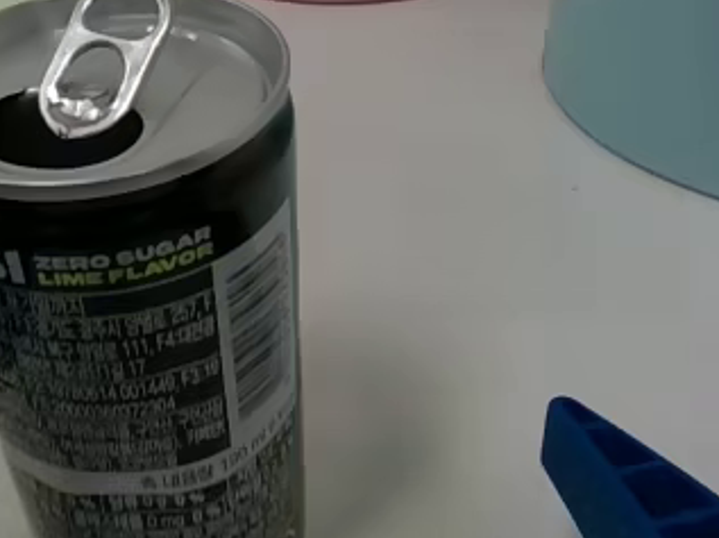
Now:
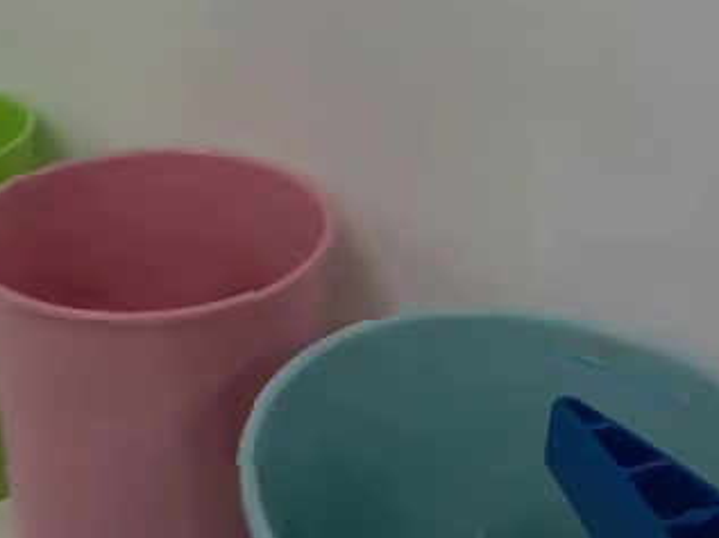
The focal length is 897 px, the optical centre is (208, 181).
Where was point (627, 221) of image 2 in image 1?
out of view
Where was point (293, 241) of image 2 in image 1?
out of view
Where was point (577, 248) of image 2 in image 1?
out of view
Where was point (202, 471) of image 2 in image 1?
out of view
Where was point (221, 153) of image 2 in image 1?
out of view
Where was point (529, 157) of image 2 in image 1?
out of view
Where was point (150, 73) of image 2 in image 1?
out of view
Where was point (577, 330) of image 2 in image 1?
out of view
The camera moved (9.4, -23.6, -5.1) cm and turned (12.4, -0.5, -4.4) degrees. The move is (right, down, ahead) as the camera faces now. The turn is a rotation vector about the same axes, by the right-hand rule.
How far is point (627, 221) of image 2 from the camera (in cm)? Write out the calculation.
In image 1: out of view, so can't triangulate
Depth by eye: about 35.3 cm
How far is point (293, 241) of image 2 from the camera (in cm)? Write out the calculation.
In image 1: out of view, so can't triangulate
Depth by eye: about 42.6 cm
